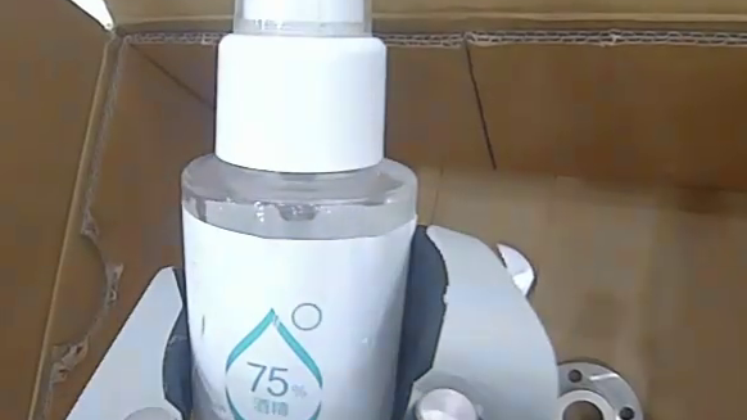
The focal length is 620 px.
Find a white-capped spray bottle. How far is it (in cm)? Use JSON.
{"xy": [300, 220], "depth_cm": 9.5}
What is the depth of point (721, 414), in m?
0.298
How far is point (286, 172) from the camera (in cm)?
9.8
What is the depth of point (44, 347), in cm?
24.4
